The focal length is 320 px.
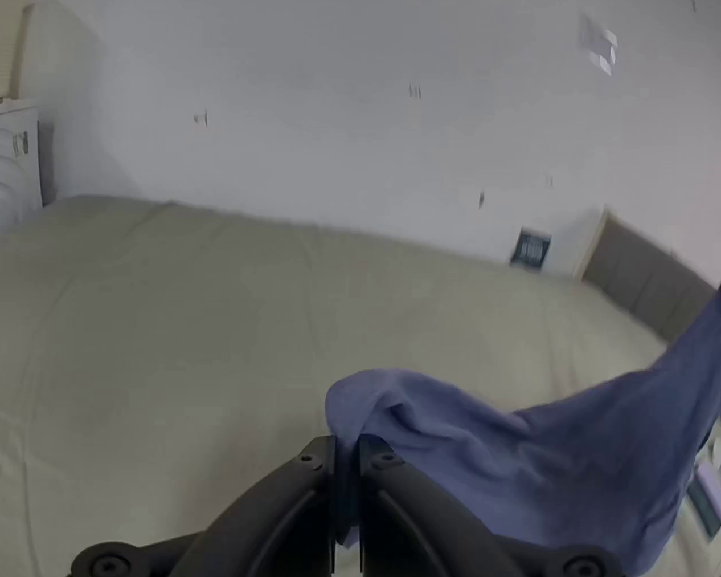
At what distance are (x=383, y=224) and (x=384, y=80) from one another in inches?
18.29

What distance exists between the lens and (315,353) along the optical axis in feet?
1.81

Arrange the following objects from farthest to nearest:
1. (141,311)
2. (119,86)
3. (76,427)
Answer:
(119,86)
(141,311)
(76,427)

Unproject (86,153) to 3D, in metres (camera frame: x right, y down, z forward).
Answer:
(-0.968, -0.493, 0.810)

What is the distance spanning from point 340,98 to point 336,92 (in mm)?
25

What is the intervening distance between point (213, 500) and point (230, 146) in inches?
37.26

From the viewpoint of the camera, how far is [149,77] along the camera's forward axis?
74.6 centimetres

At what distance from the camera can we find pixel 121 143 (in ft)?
2.71

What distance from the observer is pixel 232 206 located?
0.98m

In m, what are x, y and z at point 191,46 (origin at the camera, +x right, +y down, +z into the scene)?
(-0.511, -0.755, 0.727)

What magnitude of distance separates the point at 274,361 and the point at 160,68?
0.98 meters

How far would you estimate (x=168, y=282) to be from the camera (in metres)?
0.60

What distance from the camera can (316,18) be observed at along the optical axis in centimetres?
74.1

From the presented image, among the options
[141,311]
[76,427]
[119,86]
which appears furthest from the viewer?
[119,86]

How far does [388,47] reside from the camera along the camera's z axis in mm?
799

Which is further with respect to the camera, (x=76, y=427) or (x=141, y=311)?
(x=141, y=311)

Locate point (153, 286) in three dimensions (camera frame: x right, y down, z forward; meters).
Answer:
(-0.421, -0.007, 0.572)

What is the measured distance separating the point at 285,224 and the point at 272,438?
2.538 feet

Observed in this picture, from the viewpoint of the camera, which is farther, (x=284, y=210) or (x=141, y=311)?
(x=284, y=210)

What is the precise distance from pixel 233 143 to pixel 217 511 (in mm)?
959

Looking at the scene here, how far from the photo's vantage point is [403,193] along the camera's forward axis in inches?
39.85

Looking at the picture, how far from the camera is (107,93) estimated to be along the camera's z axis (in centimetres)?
73.5
